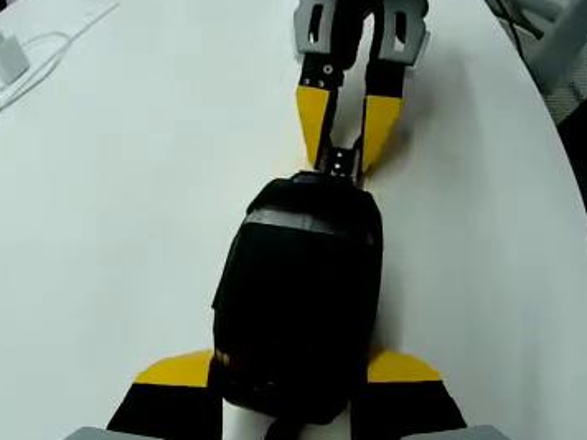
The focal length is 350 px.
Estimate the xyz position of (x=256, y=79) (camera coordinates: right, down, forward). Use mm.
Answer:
(-31, -117, 274)

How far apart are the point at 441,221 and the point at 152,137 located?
0.21 metres

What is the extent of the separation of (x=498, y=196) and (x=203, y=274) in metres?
0.19

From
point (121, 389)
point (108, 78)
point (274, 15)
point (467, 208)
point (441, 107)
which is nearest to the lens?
point (121, 389)

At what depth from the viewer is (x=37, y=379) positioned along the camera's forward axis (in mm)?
140

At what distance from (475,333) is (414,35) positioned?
17.5 cm

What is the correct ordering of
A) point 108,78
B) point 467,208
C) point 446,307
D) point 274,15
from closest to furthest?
point 446,307 → point 467,208 → point 108,78 → point 274,15

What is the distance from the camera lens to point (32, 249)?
186 mm

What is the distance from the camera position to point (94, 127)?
251mm

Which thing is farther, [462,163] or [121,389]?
[462,163]

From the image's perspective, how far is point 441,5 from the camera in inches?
14.98

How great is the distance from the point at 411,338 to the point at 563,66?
322mm

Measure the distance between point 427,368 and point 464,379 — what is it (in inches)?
2.79

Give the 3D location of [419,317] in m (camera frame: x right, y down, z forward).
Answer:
(0.063, 0.050, 0.162)

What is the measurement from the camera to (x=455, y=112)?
24.8 cm

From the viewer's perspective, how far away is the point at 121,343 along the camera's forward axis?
0.513 ft

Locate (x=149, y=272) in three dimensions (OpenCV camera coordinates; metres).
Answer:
(-0.079, 0.030, 0.180)

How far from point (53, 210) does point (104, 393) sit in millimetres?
135

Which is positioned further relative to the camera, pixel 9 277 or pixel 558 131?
pixel 558 131

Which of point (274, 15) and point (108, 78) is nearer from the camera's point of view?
point (108, 78)

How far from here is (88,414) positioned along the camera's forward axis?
0.437ft

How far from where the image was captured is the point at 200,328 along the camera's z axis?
0.535 feet

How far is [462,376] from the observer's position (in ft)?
0.47
